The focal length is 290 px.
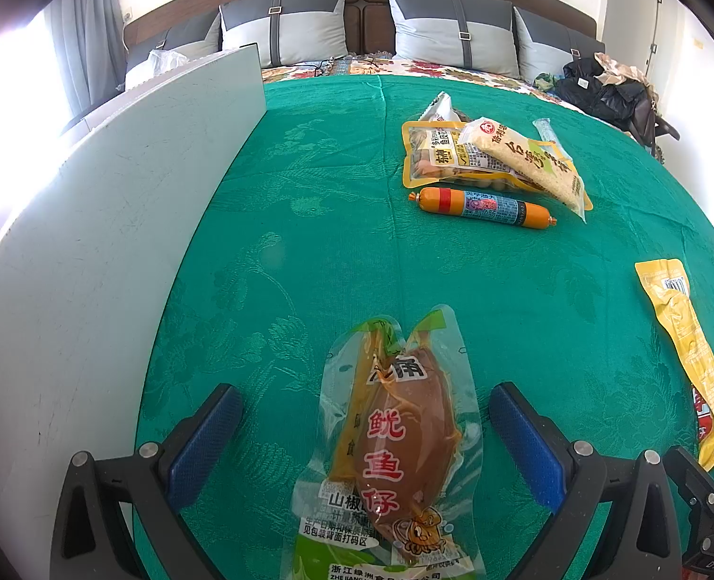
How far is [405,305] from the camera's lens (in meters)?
0.132

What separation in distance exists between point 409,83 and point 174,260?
432mm

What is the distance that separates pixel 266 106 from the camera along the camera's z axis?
1.008ft

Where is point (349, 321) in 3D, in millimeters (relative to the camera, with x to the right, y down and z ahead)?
(-3, 14, 129)

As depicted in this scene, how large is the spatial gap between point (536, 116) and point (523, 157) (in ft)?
0.970

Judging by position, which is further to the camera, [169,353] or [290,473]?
[169,353]

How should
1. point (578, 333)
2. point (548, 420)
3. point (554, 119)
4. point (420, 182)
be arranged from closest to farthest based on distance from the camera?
point (548, 420)
point (578, 333)
point (420, 182)
point (554, 119)

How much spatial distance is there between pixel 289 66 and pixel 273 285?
1137 millimetres

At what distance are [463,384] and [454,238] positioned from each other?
0.091 metres

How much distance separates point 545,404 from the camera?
9.9 centimetres

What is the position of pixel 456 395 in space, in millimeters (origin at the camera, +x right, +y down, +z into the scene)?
(34, 36, 92)

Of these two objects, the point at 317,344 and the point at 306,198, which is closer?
the point at 317,344

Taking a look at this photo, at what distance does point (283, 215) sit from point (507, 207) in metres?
0.139

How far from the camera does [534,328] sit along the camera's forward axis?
0.122 metres

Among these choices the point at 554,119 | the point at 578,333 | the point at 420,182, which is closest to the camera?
the point at 578,333

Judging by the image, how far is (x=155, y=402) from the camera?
0.104 metres

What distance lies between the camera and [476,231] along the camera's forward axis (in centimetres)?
16.2

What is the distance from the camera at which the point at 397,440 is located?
0.074m

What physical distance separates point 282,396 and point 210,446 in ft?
0.124

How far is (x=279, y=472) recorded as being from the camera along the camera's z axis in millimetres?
90

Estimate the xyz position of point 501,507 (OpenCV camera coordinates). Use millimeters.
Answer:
(54, 81, 76)

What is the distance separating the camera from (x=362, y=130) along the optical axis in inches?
9.87

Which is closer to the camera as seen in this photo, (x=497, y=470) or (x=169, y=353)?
(x=497, y=470)
